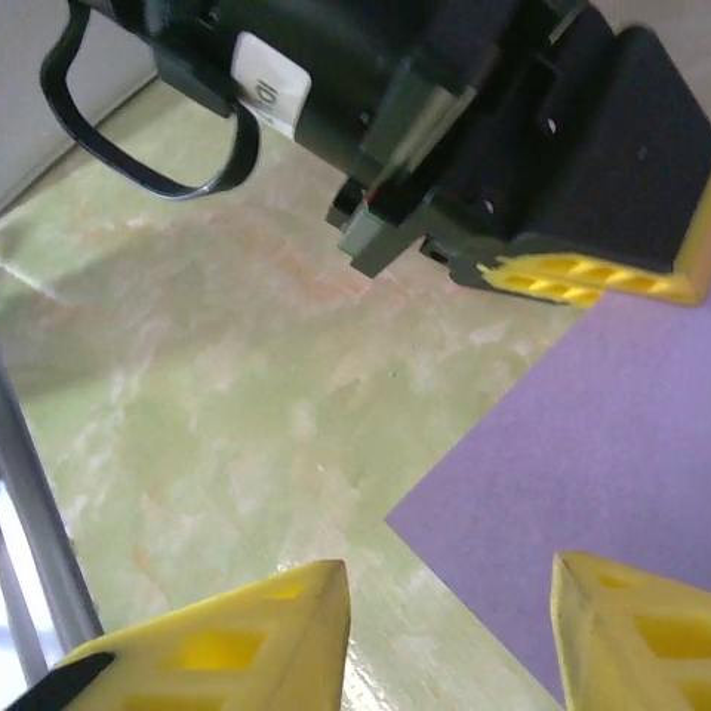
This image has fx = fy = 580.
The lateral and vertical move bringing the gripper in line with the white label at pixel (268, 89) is 3.7 centimetres to the left and 7.3 centimetres up.
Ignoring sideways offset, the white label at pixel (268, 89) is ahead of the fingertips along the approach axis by 6.2 centimetres.
